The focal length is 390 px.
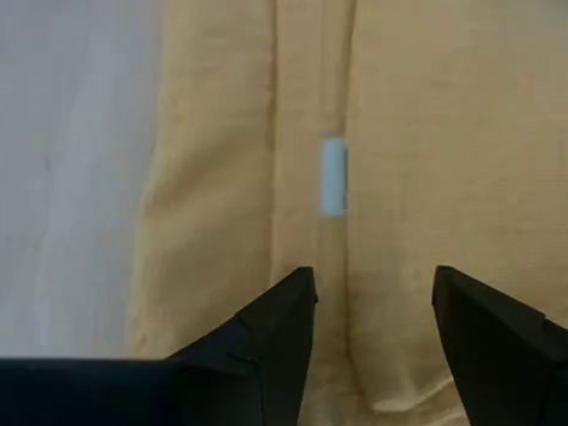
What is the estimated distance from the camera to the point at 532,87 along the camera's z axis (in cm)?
13.7

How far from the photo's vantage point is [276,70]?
142 millimetres

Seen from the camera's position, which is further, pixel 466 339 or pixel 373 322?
pixel 373 322

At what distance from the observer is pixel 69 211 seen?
14.3 centimetres

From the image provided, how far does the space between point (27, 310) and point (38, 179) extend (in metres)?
0.045

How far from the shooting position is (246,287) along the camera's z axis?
13.3 centimetres

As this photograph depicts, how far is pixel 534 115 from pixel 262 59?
0.334 ft

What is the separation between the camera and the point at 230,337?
67 mm

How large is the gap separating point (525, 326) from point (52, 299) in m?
0.144

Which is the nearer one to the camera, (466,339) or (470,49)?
(466,339)

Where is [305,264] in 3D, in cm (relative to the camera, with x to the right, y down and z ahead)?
(0.8, 1.7, 13.1)

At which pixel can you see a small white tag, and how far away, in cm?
[334,177], 13.6 cm

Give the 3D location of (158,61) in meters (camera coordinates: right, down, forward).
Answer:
(-0.044, -0.054, 0.145)

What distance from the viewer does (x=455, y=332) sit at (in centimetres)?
8.3

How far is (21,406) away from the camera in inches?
1.55

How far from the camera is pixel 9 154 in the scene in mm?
144

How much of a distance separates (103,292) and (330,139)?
9.4 cm
